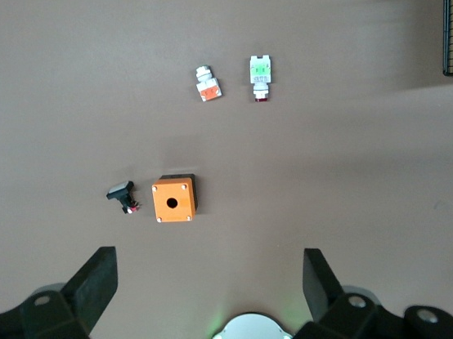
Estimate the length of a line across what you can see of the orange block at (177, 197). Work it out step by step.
Real size ≈ 8.0 cm
Endpoints: (153, 200), (195, 196)
Size in pixels = √((195 - 153)² + (200 - 196)²) = 42 px
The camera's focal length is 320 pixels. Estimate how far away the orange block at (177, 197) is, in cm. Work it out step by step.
Depth = focal length × real size / size in pixels = 320 × 8.0 / 42 = 61.0 cm
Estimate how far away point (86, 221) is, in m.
0.698
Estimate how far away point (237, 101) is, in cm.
61.7
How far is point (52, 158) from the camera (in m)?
0.672
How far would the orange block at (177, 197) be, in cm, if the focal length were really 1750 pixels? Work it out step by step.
Depth = focal length × real size / size in pixels = 1750 × 8.0 / 42 = 333.3 cm
